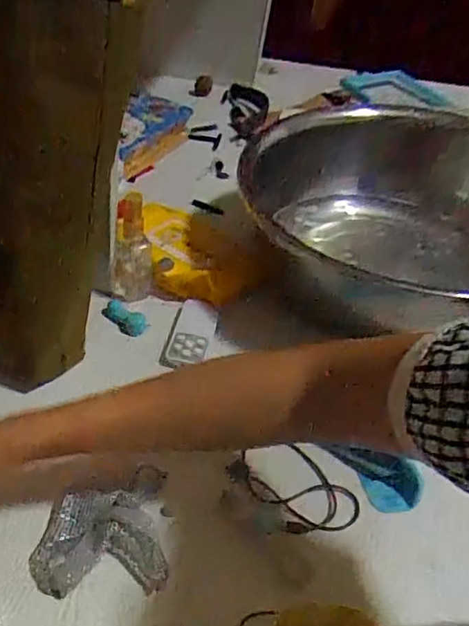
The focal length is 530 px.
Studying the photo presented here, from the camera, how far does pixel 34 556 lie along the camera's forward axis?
1.214 feet

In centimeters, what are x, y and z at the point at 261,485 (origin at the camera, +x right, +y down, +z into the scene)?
(2.4, 15.2, 45.2)

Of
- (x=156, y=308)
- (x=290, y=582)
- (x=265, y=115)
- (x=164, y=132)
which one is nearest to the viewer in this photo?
(x=290, y=582)

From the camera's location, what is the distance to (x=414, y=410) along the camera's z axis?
0.966 ft

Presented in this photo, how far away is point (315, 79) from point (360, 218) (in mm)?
492

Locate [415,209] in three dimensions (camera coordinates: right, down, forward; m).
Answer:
(0.219, -0.118, 0.784)

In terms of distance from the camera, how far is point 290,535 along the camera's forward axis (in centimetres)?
43.1

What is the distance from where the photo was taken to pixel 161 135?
36.59 inches

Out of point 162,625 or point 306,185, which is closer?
point 162,625

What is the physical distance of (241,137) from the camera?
0.99 m

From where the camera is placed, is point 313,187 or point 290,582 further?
point 313,187

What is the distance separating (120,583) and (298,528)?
158 millimetres

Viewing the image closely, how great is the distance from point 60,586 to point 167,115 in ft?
2.53

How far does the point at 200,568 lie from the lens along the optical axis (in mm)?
393

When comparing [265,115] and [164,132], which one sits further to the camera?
[265,115]

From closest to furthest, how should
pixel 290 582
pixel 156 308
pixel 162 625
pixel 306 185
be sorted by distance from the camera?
pixel 162 625
pixel 290 582
pixel 156 308
pixel 306 185

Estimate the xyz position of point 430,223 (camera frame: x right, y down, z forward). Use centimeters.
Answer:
(23.3, -9.7, 76.6)

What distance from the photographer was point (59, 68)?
447mm

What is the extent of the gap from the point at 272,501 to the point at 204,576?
92 mm

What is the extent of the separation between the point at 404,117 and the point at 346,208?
0.12m

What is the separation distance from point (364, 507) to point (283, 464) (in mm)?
78

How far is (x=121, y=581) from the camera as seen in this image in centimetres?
36.8

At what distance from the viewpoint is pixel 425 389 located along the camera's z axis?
0.29 meters
